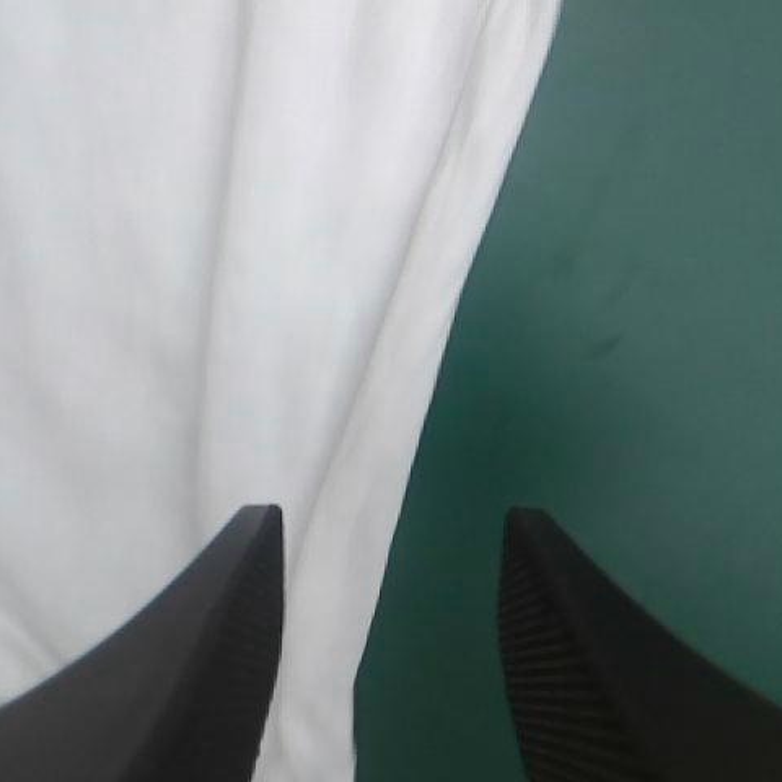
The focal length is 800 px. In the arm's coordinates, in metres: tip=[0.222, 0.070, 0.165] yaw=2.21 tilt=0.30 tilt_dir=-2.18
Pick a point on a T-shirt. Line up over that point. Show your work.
T-shirt: pixel (108, 294)
Where the gripper would land: (420, 448)
Error right in the image ≈ -0.080 m
Error up in the image ≈ 0.038 m
Image right, in the arm's axes = (cos(yaw), sin(yaw)) = (cos(2.21), sin(2.21)) = (-0.597, 0.803)
Image up, in the arm's axes = (-sin(yaw), cos(yaw)) = (-0.803, -0.597)
Move = error right × image right + error up × image up = -0.080 × (-0.597, 0.803) + 0.038 × (-0.803, -0.597) = (0.017, -0.087) m
New position = tip + move = (0.222, 0.070) + (0.017, -0.087) = (0.239, -0.017) m
Distance to move = √(0.017² + (-0.087)²) = 0.089 m
Lined up to begin with (within 0.02 m)? 0.089 ≥ 0.02, so no
